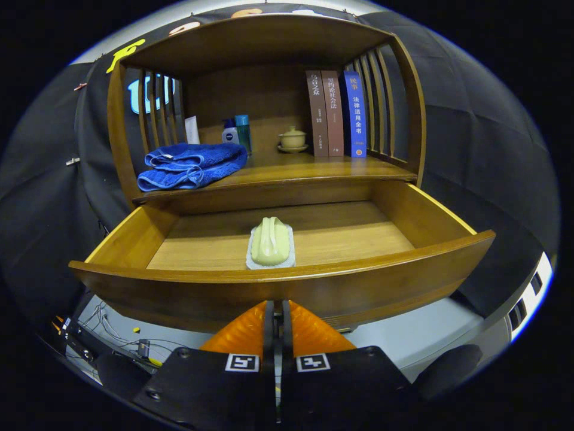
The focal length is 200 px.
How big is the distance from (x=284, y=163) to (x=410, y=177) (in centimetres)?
25.0

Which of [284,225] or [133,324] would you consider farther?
[133,324]

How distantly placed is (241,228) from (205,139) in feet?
1.31

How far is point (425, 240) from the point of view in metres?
0.27

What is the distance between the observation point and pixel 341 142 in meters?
0.43

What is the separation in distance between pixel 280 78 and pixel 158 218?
1.889ft

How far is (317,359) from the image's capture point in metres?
0.06

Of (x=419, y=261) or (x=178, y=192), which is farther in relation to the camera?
(x=178, y=192)

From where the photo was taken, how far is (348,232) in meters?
0.36

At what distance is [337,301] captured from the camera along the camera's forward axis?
145mm

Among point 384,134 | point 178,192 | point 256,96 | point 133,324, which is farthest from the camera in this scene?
point 133,324

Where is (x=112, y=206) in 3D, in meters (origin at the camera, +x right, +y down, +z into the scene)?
(-1.125, -0.087, 0.892)

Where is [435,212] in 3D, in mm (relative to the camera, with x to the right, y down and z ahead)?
(230, -8, 239)

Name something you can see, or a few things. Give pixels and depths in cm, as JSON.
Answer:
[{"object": "green soap", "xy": [271, 240], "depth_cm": 28.8}, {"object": "drawer", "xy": [287, 281], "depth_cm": 12.9}]

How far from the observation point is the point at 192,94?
47.1cm

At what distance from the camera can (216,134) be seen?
1.821 ft

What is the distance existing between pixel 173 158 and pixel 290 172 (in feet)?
0.75

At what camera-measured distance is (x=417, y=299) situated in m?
0.16
